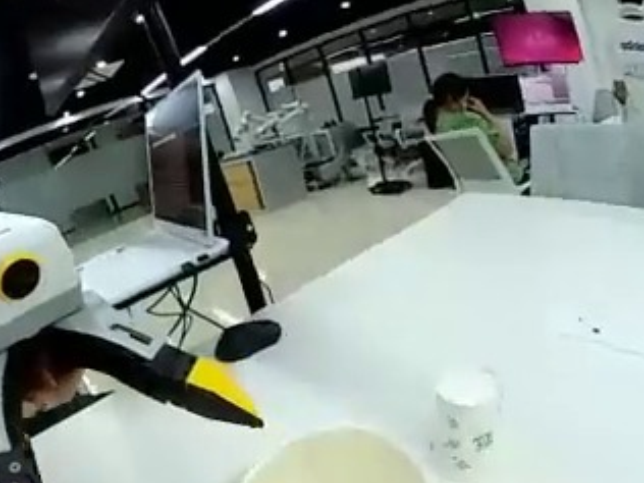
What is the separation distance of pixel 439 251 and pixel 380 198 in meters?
3.818

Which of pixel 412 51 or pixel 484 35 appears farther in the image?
pixel 412 51

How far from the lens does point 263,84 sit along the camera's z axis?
5.366m

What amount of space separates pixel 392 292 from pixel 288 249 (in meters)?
2.886

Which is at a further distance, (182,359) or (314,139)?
(314,139)

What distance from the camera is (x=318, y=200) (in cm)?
507.6

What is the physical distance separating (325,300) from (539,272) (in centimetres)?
37.6

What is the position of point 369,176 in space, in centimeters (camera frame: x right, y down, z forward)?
(57.1, -75.7, 495.7)

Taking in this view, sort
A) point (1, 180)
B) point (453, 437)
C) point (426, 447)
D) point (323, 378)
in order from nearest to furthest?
point (453, 437) < point (426, 447) < point (323, 378) < point (1, 180)

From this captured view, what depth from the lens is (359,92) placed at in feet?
14.549

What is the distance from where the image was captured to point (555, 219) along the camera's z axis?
88.9cm

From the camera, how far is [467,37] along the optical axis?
4.465m

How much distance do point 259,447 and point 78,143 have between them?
5.366 meters

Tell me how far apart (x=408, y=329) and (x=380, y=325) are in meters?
0.045

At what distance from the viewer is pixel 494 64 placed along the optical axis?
173.16 inches

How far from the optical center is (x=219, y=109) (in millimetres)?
5228

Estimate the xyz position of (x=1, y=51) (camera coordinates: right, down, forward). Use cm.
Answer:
(-257.8, -180.1, 268.8)

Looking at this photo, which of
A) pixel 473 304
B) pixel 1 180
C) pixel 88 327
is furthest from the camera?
pixel 1 180

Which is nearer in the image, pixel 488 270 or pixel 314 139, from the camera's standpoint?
pixel 488 270

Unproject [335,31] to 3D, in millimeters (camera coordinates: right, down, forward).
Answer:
(287, -2584, 4872)

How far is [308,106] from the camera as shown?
5277 millimetres

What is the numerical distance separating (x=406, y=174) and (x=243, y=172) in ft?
6.170

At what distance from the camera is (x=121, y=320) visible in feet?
0.757
